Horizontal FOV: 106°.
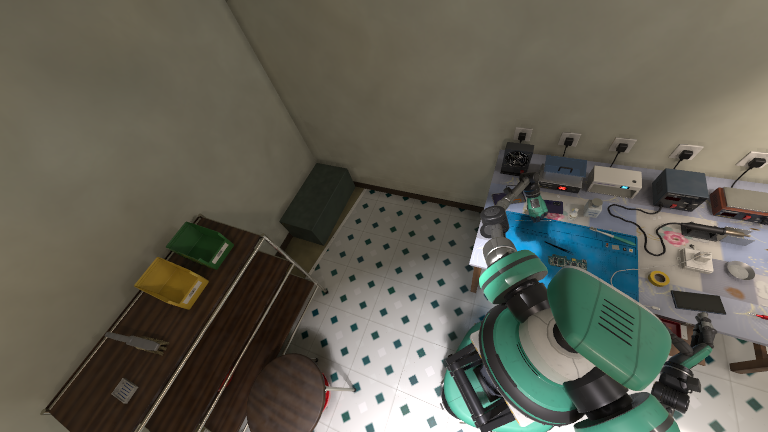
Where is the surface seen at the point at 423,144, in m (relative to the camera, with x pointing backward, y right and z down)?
(-1.916, 0.260, -0.471)

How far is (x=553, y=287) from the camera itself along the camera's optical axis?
2.064 feet

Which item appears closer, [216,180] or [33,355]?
[33,355]

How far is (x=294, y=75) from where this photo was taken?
1835 millimetres

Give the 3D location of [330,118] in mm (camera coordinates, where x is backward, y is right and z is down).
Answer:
(-2048, -377, -687)

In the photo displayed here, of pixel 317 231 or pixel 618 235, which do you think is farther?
pixel 317 231

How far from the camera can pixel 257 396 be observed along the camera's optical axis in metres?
1.46

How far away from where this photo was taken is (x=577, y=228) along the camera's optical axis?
1357 millimetres

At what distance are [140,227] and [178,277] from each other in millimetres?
314

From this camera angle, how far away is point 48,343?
1.21 metres

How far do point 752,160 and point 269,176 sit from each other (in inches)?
101.07

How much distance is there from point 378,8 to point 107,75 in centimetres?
117.4

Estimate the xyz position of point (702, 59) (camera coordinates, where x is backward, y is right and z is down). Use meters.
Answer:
(-1.033, 1.132, -0.556)

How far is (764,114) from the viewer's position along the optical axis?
3.602 feet

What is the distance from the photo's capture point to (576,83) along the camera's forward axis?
49.39 inches

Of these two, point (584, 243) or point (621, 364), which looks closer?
point (621, 364)

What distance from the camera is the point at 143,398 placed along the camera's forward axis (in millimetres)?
1141

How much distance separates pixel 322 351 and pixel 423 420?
75.4 centimetres

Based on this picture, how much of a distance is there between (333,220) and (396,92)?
3.950ft

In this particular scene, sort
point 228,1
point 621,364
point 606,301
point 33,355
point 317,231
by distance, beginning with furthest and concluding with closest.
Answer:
point 317,231 > point 228,1 > point 33,355 > point 606,301 > point 621,364

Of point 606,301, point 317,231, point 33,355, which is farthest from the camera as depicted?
point 317,231

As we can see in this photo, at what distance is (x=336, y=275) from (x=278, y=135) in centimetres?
113.2

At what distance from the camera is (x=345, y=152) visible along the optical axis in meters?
2.32
